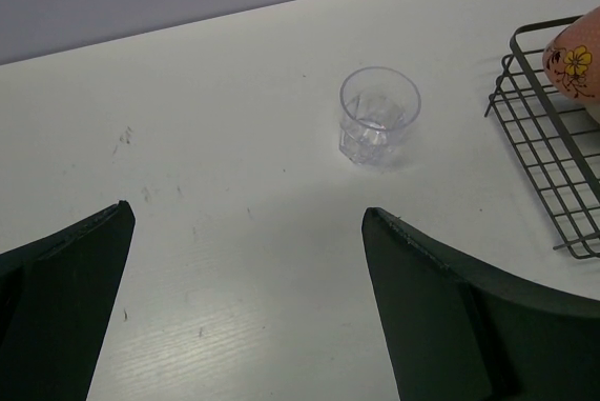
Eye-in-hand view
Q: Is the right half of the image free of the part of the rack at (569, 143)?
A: no
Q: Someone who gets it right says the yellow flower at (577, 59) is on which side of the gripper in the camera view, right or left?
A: right
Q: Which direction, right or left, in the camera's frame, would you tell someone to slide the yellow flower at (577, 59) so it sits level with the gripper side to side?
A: left
